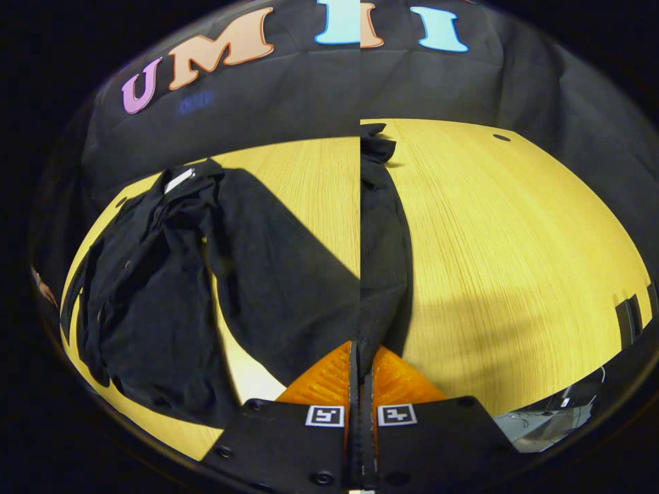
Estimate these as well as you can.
In this picture, how far from the camera is the spot at (367, 241)?
(A) 328 millimeters
(B) 213 millimeters
(B) 213 millimeters
Estimate depth: the spot at (260, 296).
(A) 291 millimeters
(B) 189 millimeters
(B) 189 millimeters
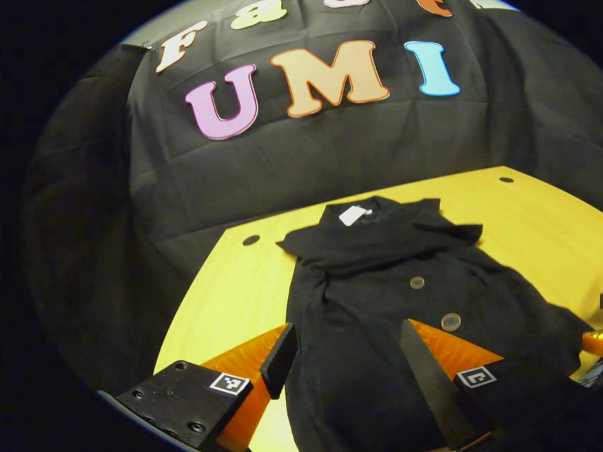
In this picture, how far from the camera is the spot at (277, 253)?
(A) 459 millimeters
(B) 826 millimeters
(C) 2667 millimeters
(D) 1484 millimeters
(A) 459 millimeters
Estimate depth: the spot at (299, 226).
(A) 563 millimeters
(B) 129 millimeters
(C) 269 millimeters
(D) 62 millimeters
(A) 563 millimeters
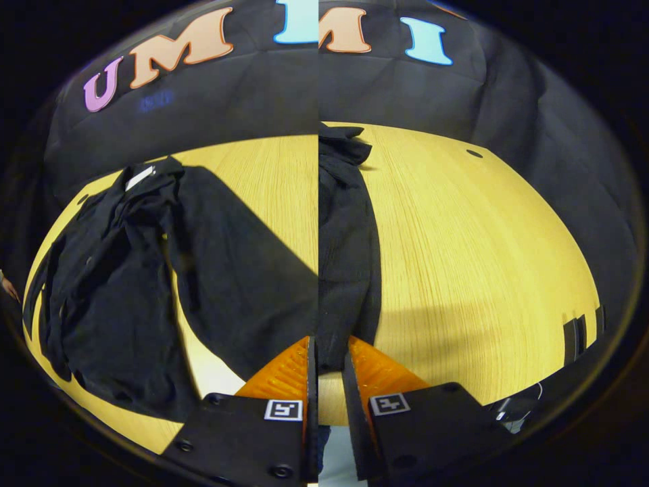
In this picture, how far from the camera is the spot at (345, 122)?
(A) 652 millimeters
(B) 369 millimeters
(C) 209 millimeters
(A) 652 millimeters
Estimate depth: the spot at (245, 410).
(A) 53 millimeters
(B) 89 millimeters
(A) 53 millimeters
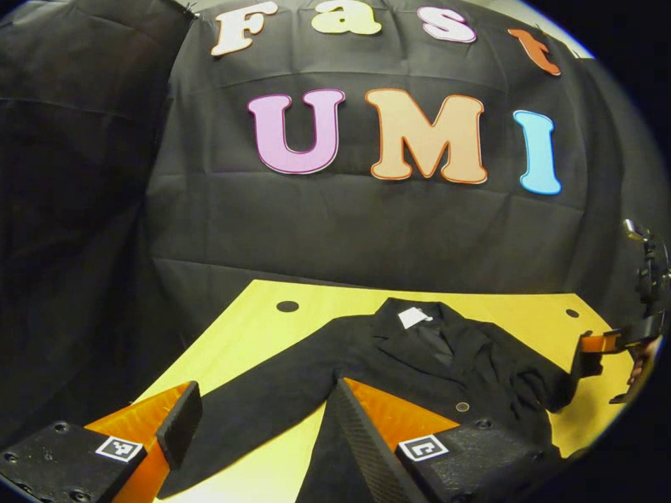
In this picture, how far from the camera is the spot at (443, 210)?
(A) 192 millimeters
(B) 1333 millimeters
(C) 699 millimeters
(D) 366 millimeters
(C) 699 millimeters
Estimate depth: the spot at (352, 329).
(A) 135 millimeters
(B) 501 millimeters
(C) 323 millimeters
(D) 209 millimeters
(B) 501 millimeters
